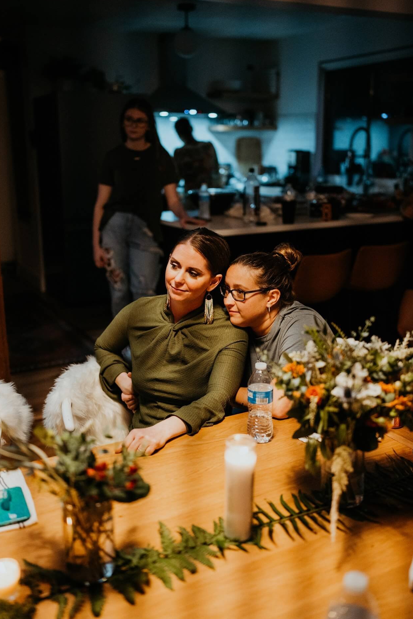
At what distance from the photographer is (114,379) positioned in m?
1.94

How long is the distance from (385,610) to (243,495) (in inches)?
12.2

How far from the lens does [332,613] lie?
0.89 meters

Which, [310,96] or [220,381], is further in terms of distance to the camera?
[310,96]

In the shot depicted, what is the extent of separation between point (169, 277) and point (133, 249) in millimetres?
2395

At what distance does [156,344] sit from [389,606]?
3.41 feet

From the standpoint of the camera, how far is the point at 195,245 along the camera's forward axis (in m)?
1.83

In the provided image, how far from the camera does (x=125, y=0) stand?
500 centimetres

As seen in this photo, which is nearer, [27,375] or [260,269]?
[260,269]

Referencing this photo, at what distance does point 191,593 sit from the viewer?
1.09 meters

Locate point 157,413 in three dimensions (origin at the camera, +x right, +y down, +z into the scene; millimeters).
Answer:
(-152, 320, 1876)

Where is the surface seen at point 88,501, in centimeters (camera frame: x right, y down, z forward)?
(-20, 32, 102)

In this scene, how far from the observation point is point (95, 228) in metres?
4.05

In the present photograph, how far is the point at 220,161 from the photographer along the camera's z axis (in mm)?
8014

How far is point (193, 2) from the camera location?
17.3 feet

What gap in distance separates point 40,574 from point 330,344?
724 mm

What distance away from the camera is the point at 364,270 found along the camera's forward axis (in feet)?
13.1

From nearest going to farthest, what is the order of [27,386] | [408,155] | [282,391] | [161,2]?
[282,391] < [27,386] < [161,2] < [408,155]

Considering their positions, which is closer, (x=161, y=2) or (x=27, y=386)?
(x=27, y=386)

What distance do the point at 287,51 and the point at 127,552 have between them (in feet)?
24.2

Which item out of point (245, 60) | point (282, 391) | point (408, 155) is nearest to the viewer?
point (282, 391)

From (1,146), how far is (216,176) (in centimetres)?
246

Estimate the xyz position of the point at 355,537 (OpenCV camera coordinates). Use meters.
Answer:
(0.30, 0.46, 1.24)
